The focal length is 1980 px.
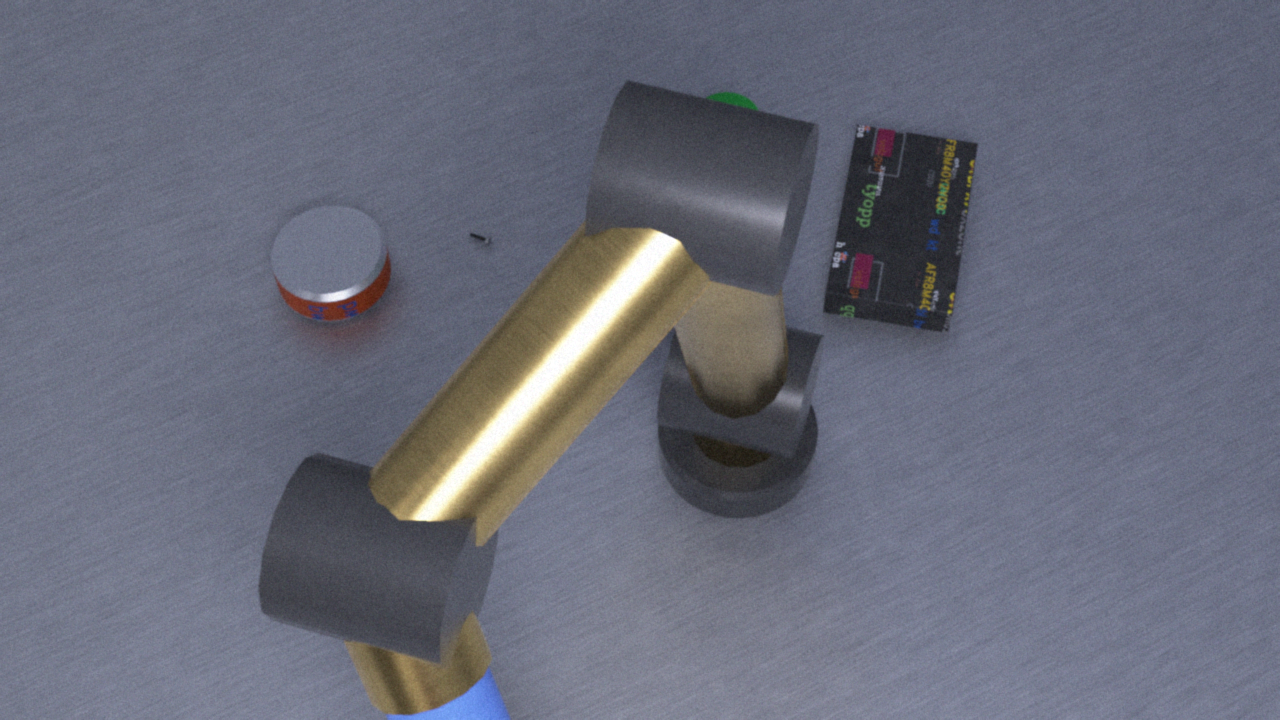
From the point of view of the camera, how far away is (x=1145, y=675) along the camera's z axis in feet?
4.304

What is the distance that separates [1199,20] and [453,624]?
93.7 centimetres

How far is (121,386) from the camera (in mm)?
1434

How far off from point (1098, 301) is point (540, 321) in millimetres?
660

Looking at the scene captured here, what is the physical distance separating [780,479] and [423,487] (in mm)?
463

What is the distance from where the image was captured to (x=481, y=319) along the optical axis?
57.48 inches

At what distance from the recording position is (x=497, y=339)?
93.8 centimetres

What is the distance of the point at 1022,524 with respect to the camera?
137.0 cm

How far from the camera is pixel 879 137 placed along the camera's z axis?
150.7 centimetres

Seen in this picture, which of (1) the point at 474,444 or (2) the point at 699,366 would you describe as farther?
(2) the point at 699,366

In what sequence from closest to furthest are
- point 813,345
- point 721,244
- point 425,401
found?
point 721,244
point 813,345
point 425,401

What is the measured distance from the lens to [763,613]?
4.388ft

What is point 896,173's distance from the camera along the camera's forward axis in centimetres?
149.0

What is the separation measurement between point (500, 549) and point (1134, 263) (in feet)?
1.707

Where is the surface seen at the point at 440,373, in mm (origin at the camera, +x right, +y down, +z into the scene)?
(-145, 10, 1437)

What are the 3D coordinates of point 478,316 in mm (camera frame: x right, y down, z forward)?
(-119, -32, 1461)
